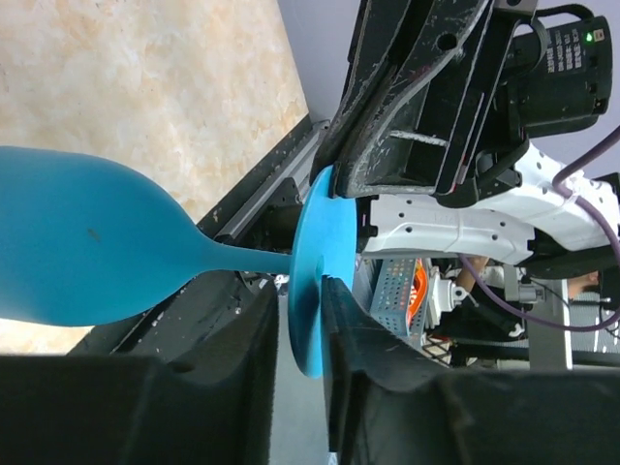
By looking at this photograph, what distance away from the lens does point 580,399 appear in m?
0.032

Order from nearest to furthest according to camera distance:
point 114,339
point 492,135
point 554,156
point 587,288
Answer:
point 492,135
point 114,339
point 554,156
point 587,288

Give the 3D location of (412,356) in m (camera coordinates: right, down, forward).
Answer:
(0.018, 0.022, 0.075)

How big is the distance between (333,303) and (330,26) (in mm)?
686

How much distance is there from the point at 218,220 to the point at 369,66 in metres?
0.360

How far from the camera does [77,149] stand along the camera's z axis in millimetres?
332

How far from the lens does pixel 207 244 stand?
0.172 m

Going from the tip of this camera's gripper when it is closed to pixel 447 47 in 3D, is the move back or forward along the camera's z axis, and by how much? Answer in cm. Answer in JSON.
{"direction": "forward", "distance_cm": 2.4}

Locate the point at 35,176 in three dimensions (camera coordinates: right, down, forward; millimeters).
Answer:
(-116, -23, 173)

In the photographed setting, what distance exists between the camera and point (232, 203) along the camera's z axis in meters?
0.524

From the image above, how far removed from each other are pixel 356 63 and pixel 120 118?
278mm

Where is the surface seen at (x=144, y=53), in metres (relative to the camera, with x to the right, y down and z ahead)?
(-0.160, -0.173, 0.400)

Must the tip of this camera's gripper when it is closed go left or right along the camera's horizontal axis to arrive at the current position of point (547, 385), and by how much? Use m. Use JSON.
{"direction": "right", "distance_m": 0.021}

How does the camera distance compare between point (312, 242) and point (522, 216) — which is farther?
point (522, 216)

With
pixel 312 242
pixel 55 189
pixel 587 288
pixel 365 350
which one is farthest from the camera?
pixel 587 288

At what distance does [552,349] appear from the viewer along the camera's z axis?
0.949m

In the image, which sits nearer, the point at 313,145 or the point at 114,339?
the point at 114,339

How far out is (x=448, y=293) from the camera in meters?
1.438

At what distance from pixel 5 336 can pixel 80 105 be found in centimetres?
18.5

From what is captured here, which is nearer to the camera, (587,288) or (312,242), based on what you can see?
(312,242)

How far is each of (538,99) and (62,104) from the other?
33.9 cm

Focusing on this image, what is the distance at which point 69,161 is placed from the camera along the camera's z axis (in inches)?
7.21

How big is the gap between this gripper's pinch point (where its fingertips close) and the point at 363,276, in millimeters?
788

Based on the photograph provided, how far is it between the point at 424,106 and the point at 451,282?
136.7 cm

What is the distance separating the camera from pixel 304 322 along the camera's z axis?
128 millimetres

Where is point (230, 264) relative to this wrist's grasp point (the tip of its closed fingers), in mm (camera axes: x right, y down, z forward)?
(-30, -6, 17)

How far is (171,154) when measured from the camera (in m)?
0.429
